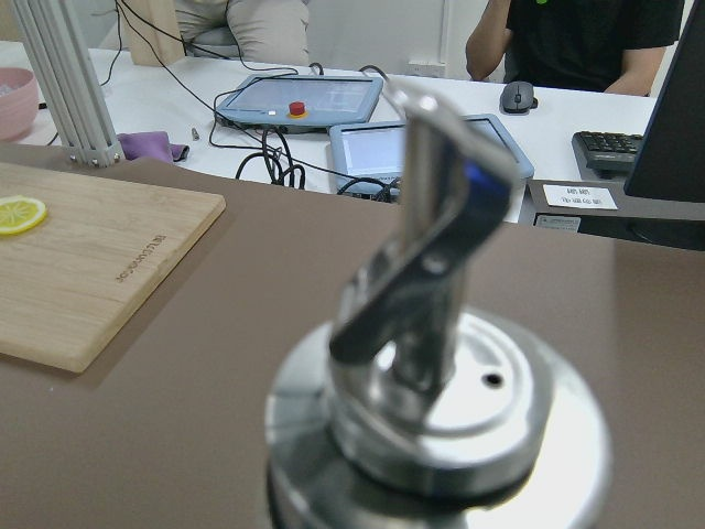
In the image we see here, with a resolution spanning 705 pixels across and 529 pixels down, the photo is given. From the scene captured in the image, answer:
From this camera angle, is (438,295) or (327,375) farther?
(327,375)

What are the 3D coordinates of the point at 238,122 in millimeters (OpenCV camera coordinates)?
(-214, -259, 944)

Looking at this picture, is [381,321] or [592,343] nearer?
[381,321]

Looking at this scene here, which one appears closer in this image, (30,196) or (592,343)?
(592,343)

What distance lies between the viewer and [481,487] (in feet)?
0.492

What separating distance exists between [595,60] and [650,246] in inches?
38.75

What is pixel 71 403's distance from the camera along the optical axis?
1.198ft

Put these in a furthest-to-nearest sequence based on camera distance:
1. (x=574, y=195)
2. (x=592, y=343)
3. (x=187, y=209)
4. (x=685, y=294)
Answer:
(x=574, y=195)
(x=187, y=209)
(x=685, y=294)
(x=592, y=343)

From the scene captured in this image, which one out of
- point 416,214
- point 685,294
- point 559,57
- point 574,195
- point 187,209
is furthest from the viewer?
point 559,57

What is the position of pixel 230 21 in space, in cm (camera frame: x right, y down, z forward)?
(-36.0, -70.7, 149.0)

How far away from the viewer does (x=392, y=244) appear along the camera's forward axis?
14.6 centimetres

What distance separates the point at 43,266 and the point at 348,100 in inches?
25.88

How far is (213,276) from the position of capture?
0.472m

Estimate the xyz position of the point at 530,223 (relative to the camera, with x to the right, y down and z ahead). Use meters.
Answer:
(0.217, -0.049, 0.626)

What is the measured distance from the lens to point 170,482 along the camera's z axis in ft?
1.042

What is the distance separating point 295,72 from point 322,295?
34.95 inches

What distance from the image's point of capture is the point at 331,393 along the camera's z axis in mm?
172

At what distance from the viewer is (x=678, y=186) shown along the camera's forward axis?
1.615ft

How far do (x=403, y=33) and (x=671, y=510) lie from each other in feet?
7.582

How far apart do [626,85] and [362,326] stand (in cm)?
133.4

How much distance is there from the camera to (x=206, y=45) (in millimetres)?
1576

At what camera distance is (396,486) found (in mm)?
152

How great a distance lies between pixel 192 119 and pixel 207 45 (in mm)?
697
